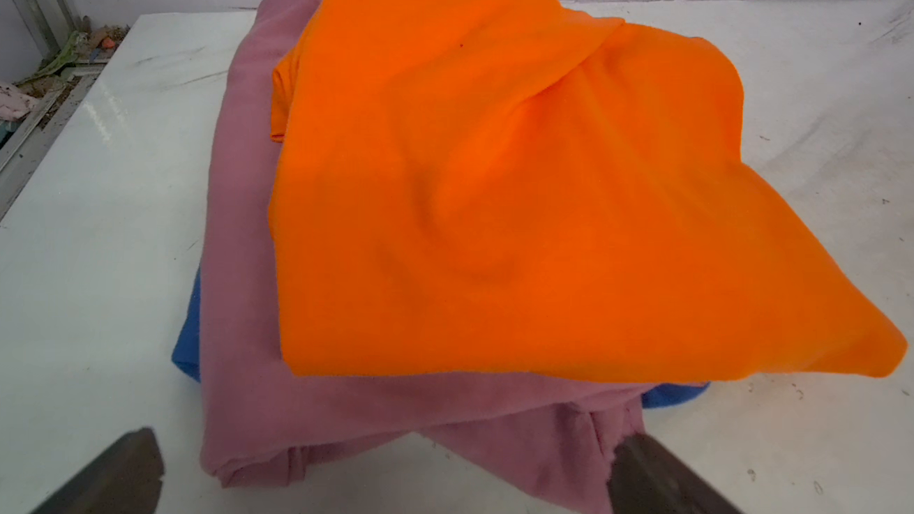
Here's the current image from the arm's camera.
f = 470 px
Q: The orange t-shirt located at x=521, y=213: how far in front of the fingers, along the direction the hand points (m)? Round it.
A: 0.06 m
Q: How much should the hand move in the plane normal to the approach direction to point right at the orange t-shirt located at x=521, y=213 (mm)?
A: Right 38 mm and up 21 mm
